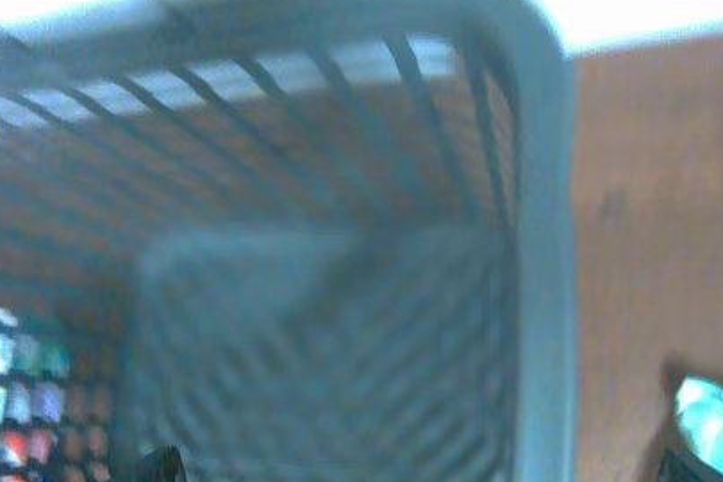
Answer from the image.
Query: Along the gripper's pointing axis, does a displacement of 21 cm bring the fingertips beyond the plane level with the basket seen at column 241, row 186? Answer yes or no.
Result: No.
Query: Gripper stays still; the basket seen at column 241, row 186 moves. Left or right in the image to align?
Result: Right.
